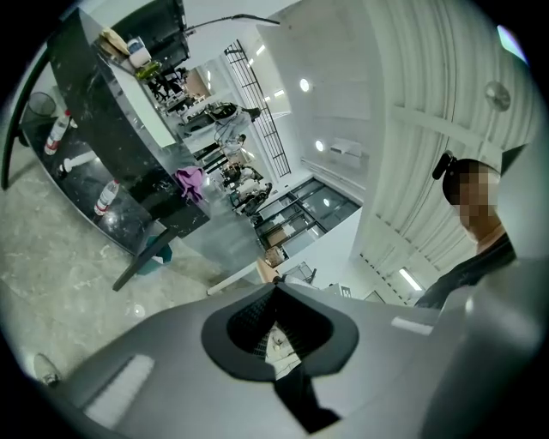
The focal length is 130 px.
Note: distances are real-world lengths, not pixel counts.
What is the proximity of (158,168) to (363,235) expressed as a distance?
133.66 inches

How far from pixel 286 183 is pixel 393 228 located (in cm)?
566.0

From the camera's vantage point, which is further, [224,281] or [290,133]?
[290,133]

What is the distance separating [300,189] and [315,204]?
1311 mm

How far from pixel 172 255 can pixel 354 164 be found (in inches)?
240.72

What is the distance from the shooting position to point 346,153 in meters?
4.557

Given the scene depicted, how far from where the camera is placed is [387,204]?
181.3cm

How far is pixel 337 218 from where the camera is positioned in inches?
202.42

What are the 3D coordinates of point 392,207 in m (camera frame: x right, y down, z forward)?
(1.996, -0.215, 1.730)

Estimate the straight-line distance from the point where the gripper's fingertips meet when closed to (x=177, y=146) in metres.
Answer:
0.725

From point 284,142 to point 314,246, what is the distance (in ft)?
17.489

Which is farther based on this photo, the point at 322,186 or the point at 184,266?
the point at 322,186

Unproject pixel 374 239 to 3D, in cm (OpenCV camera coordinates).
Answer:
(237.3, 46.9, 259.6)

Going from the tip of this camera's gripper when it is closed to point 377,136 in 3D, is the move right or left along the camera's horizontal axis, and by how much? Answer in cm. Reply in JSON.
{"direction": "right", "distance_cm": 123.3}

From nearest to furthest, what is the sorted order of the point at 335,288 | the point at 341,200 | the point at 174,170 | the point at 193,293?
the point at 335,288 → the point at 174,170 → the point at 193,293 → the point at 341,200

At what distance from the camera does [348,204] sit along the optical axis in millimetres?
5309

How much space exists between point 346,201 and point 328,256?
9.546ft

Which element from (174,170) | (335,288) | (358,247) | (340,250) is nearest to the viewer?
(335,288)

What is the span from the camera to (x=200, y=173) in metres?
0.416

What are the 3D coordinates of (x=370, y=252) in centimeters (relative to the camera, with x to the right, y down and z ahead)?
(264.8, 90.0, 303.4)

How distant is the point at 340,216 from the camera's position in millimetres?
5120

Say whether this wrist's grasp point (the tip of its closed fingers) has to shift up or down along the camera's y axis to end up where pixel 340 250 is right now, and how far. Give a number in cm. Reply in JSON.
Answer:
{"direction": "down", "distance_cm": 96.8}

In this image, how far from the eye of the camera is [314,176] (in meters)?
6.727

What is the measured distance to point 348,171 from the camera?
505.8 cm

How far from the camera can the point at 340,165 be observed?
5.251m

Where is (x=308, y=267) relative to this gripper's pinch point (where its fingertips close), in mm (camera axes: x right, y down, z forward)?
(1115, 1480, 3878)

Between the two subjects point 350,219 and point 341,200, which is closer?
point 350,219
